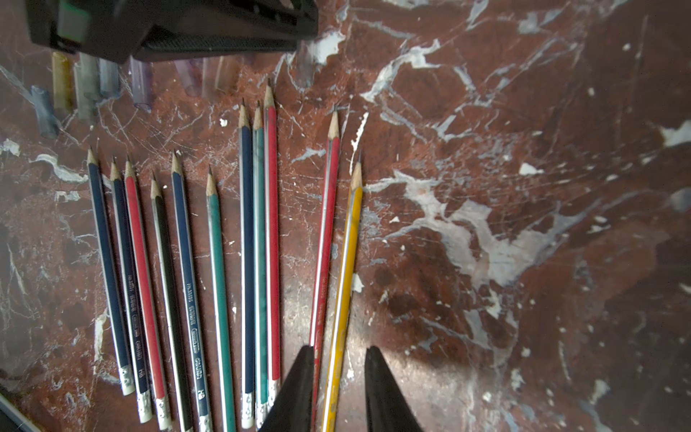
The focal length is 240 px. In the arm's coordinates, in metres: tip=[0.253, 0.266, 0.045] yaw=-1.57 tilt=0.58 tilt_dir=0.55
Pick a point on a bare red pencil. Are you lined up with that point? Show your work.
Bare red pencil: at (270, 108)
Where the gripper would land: (361, 320)
Offset right in the image ≈ -0.053 m
Offset up in the image ≈ 0.110 m
Image right, in the arm's axes = (cos(yaw), sin(yaw)) = (cos(-1.57), sin(-1.57)) = (0.001, -1.000)
Image up, in the arm's axes = (-sin(yaw), cos(yaw)) = (1.000, 0.001)
Move = offset right × image right + offset up × image up = -0.053 × (0.001, -1.000) + 0.110 × (1.000, 0.001) = (0.110, 0.053) m
New position = tip + move = (0.253, 0.266) + (0.110, 0.053) = (0.363, 0.319) m
Length of the move = √(0.110² + 0.053²) = 0.122 m
Lined up (within 0.02 m)? 0.122 ≥ 0.02, so no
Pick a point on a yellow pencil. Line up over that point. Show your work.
Yellow pencil: at (337, 350)
Where the gripper would land: (361, 320)
Offset right in the image ≈ -0.014 m
Offset up in the image ≈ -0.017 m
Image right, in the arm's axes = (cos(yaw), sin(yaw)) = (cos(-1.57), sin(-1.57)) = (0.001, -1.000)
Image up, in the arm's axes = (-sin(yaw), cos(yaw)) = (1.000, 0.001)
Move = offset right × image right + offset up × image up = -0.014 × (0.001, -1.000) + (-0.017) × (1.000, 0.001) = (-0.017, 0.014) m
New position = tip + move = (0.253, 0.266) + (-0.017, 0.014) = (0.236, 0.280) m
Length of the move = √((-0.017)² + 0.014²) = 0.022 m
Lined up before moving (within 0.02 m)? 0.022 ≥ 0.02, so no
